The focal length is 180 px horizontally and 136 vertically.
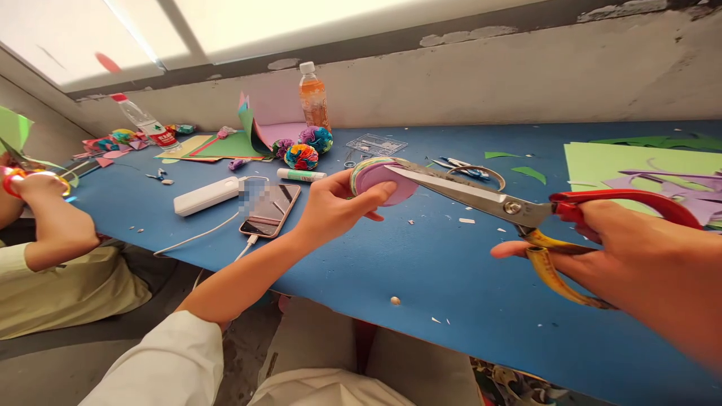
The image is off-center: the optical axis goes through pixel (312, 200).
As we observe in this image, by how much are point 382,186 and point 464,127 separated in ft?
1.766

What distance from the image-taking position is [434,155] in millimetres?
395

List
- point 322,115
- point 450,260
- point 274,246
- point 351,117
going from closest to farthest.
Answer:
point 274,246 < point 450,260 < point 322,115 < point 351,117

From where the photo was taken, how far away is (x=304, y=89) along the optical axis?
403 millimetres

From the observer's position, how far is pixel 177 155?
631 millimetres

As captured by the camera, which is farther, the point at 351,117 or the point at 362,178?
the point at 351,117

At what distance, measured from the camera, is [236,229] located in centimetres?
32.6

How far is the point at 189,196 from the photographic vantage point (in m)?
0.391

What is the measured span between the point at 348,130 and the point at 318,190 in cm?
49.5

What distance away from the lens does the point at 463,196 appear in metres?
0.135

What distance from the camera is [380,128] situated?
0.536 metres

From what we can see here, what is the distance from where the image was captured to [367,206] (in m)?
0.141

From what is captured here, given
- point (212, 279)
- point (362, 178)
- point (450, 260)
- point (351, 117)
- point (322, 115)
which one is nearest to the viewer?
point (362, 178)

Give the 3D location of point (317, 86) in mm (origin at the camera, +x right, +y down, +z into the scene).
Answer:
(12, -339, 398)

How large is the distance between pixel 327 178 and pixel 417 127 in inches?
19.62

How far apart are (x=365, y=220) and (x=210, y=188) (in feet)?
1.126

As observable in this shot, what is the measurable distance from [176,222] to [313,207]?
1.199 feet

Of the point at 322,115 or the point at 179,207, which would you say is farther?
the point at 322,115

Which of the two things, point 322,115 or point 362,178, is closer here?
point 362,178

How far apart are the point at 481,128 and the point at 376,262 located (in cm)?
54.5

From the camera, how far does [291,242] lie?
180mm

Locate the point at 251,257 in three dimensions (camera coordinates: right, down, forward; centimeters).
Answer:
(-6.8, 8.3, 20.1)

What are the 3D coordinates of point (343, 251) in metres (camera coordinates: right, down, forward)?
(0.049, 0.100, 0.274)
